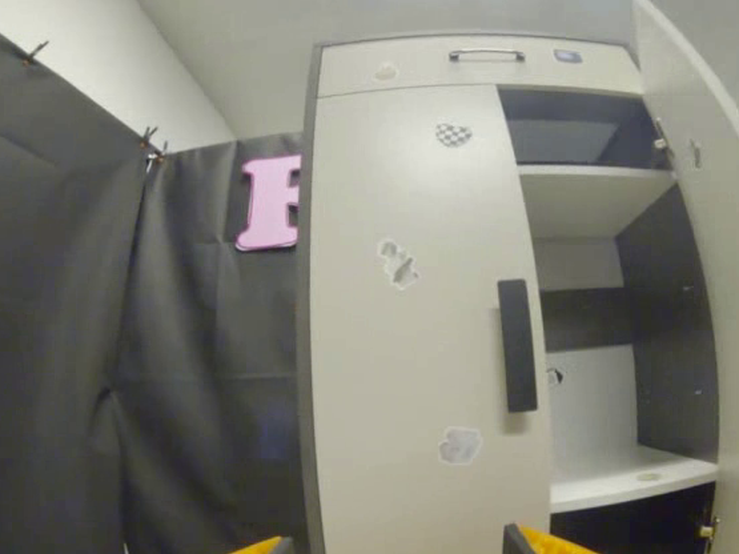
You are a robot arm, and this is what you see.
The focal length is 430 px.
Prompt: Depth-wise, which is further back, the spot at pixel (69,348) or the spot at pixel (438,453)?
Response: The spot at pixel (69,348).

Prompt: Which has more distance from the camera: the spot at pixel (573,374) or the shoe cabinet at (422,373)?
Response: The spot at pixel (573,374).

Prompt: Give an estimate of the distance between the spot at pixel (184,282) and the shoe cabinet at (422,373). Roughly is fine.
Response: 90 cm.

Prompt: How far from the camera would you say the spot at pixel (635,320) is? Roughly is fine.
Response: 65 cm.

